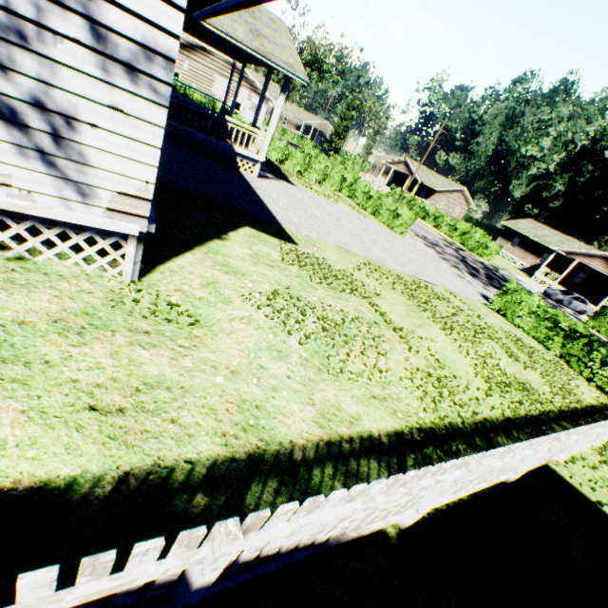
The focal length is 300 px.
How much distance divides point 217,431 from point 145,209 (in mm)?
3077

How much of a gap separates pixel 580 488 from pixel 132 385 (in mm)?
7786

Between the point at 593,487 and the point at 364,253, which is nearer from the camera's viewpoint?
the point at 593,487

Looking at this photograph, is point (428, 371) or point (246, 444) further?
point (428, 371)

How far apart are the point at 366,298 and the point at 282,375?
9.80 feet

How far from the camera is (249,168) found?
1525cm

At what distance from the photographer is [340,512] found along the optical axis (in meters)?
2.09

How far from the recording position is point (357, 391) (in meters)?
5.16

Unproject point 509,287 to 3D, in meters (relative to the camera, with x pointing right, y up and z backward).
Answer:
(12.02, 0.97, -17.77)

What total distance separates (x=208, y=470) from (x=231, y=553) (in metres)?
1.53

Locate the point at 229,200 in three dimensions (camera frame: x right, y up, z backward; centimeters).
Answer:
(-225, 311, -918)

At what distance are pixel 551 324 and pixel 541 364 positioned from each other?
3.83 metres

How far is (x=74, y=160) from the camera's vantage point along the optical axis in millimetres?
3557

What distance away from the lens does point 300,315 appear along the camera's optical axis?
5582 millimetres

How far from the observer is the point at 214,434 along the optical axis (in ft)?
10.8

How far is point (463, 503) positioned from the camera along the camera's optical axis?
404 centimetres

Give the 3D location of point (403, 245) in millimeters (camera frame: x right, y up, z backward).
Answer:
(7016, 4129, -21484)

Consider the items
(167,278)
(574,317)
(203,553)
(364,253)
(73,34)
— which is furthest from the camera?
(574,317)

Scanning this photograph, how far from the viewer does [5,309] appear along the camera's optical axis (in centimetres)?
334

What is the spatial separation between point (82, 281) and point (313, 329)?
3.48 metres

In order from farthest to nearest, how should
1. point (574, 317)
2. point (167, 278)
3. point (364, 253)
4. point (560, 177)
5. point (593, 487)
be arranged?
point (560, 177), point (574, 317), point (364, 253), point (593, 487), point (167, 278)

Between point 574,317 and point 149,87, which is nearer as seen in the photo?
point 149,87

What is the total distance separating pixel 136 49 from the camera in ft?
10.5
